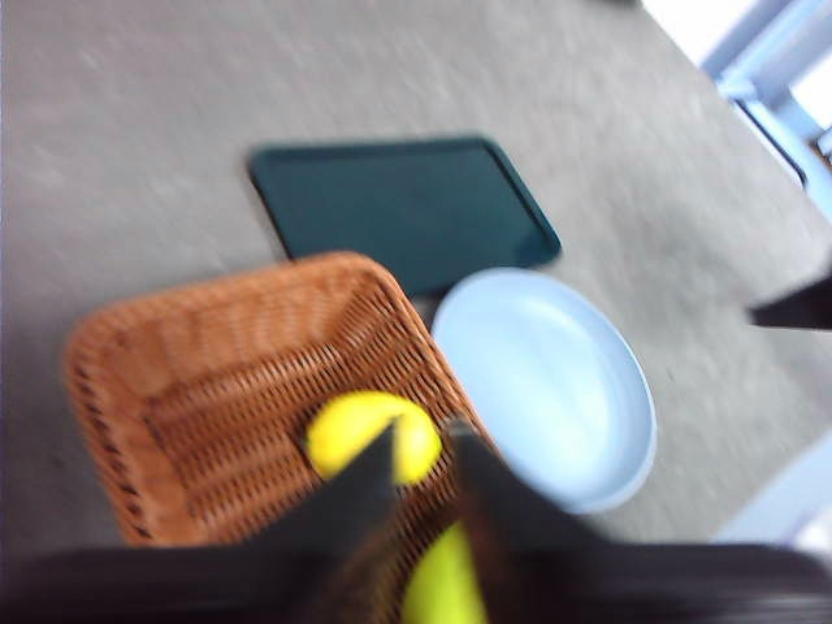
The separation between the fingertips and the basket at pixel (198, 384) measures 10 in.
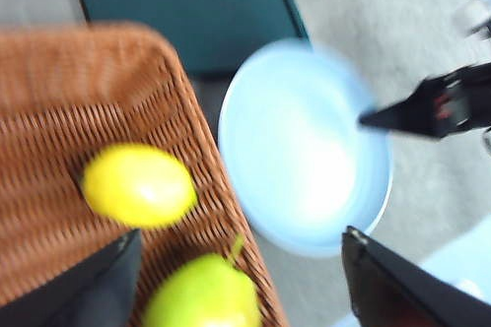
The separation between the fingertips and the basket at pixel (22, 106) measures 10 in.
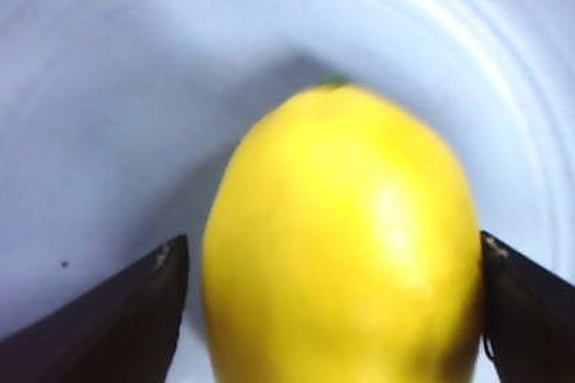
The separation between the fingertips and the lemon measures 1 in.
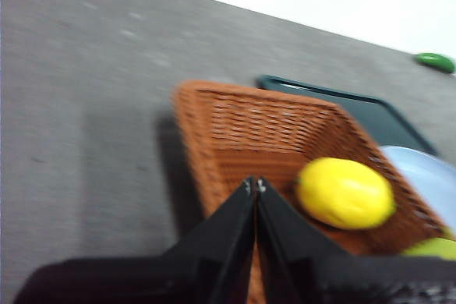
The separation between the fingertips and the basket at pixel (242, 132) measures 8 in.
